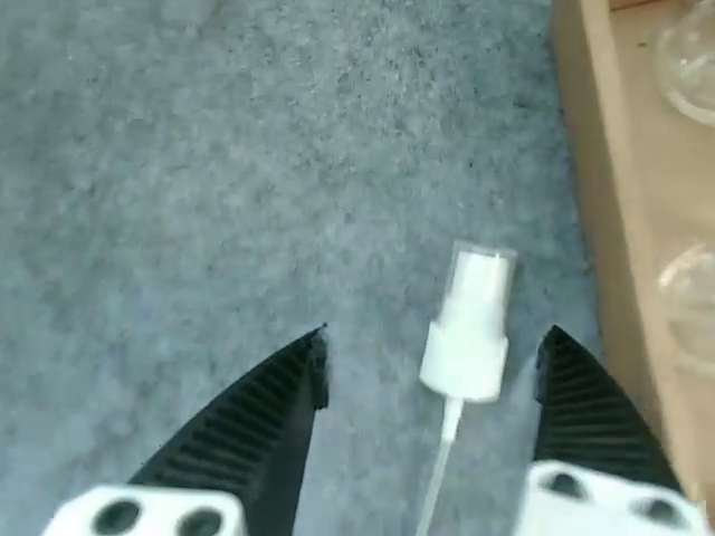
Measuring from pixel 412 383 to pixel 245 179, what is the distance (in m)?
0.086

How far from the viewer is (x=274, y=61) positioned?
0.537 feet

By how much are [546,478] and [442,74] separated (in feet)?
0.391

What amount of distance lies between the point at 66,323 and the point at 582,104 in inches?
7.03

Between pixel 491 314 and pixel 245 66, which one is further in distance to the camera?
pixel 245 66

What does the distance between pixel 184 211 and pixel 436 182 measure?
0.084 m

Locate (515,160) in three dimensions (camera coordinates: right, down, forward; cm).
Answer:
(4.7, -3.2, 15.1)

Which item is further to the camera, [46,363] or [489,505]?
[46,363]

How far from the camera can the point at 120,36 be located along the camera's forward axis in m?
0.173

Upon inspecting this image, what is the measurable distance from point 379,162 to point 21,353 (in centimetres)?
14.6

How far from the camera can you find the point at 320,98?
0.529 feet

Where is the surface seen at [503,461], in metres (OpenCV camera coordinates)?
(0.044, 0.059, 0.153)

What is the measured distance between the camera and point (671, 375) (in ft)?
0.350

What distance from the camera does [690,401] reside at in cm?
14.3

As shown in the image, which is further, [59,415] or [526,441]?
[59,415]

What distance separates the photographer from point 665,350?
4.21 inches

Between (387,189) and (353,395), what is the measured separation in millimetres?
67

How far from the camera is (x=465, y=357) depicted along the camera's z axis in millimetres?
135

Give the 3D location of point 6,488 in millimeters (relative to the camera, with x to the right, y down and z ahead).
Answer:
(-131, 83, 187)

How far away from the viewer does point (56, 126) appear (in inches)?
7.04

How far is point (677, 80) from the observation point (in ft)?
0.465
